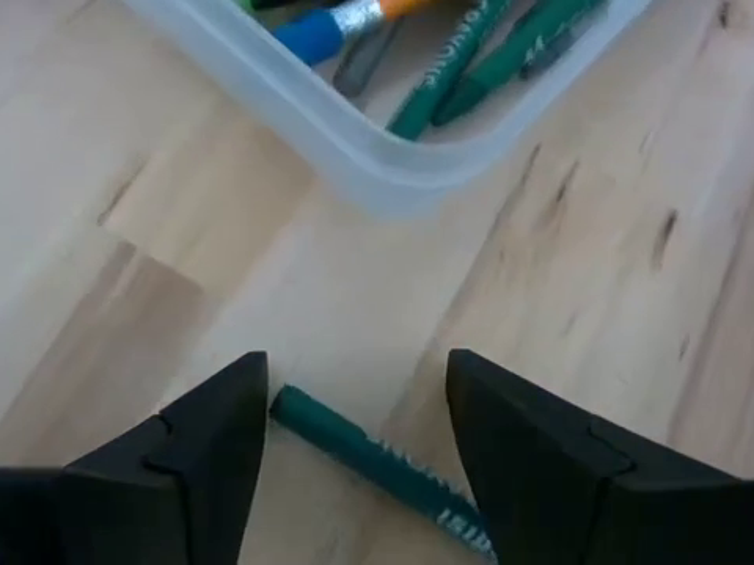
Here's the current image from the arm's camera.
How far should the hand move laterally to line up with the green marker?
Right 4 millimetres

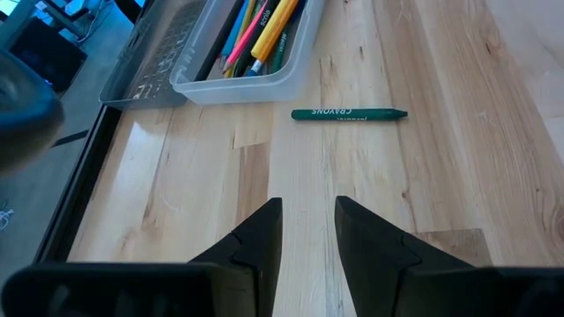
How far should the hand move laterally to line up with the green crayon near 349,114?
Right 38 millimetres

